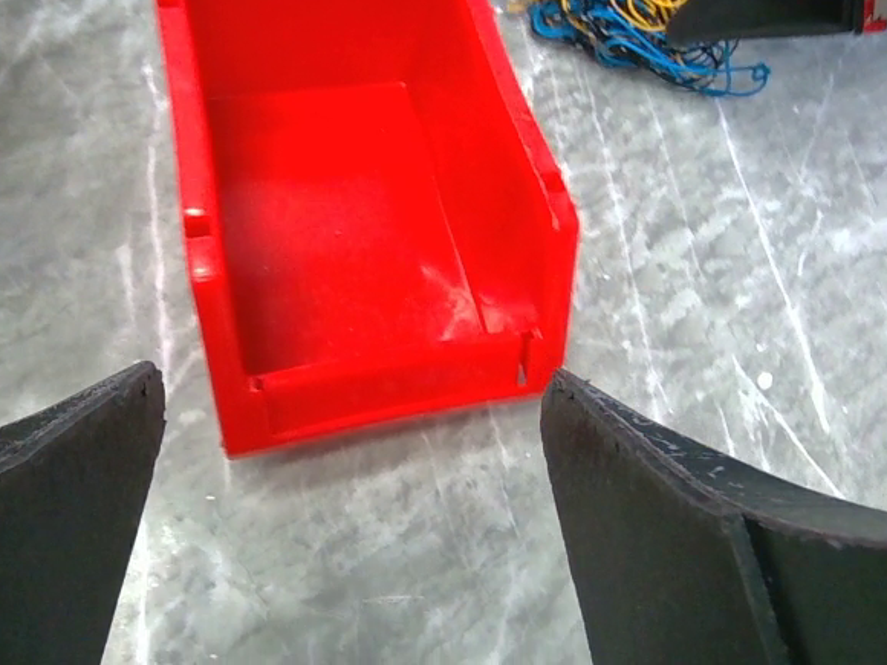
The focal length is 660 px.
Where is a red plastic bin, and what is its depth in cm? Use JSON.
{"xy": [383, 225], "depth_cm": 28.7}
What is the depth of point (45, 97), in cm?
29.1
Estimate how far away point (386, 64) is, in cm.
30.5
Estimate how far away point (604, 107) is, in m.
0.34
